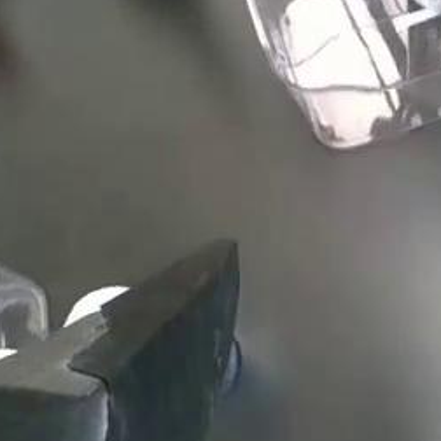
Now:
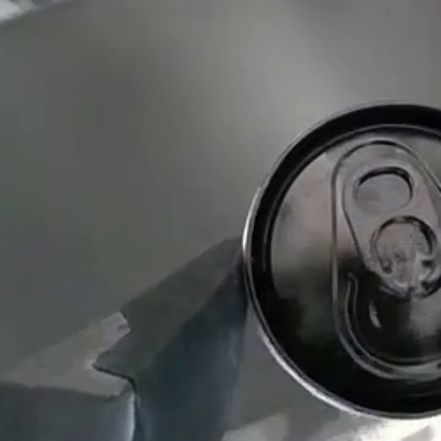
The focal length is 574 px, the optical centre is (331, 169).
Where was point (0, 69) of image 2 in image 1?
[352, 176]
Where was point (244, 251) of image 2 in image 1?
on the gripper
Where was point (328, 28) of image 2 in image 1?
out of view
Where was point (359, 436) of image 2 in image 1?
out of view
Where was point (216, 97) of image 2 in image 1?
out of view
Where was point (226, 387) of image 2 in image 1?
on the gripper
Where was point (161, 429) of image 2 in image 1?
on the gripper
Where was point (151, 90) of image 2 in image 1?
out of view
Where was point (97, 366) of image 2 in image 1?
on the gripper
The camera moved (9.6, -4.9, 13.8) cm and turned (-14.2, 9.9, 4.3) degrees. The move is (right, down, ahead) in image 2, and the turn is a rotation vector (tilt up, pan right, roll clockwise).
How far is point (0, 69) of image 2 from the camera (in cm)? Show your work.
In image 1: (352, 176)
Lens distortion: small
Without the rotation = (352, 176) rotated by (14.2, -9.9, -4.3) degrees = (246, 33)
Parallax in x = 246 − 0 = 246 px
Pixels from centre = 246 − 331 = -85 px
Depth = (focal length × move right − pixels from centre × move ahead) ÷ parallax = (574 × 9.6 − (-85) × 13.8) ÷ 246 = (5510.4 − (-1173)) ÷ 246 = 6683.4 ÷ 246 = 27.2 cm
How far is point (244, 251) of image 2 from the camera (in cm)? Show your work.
In image 1: it moves with the camera, so can't triangulate
Estimated depth ≈ 10.0 cm
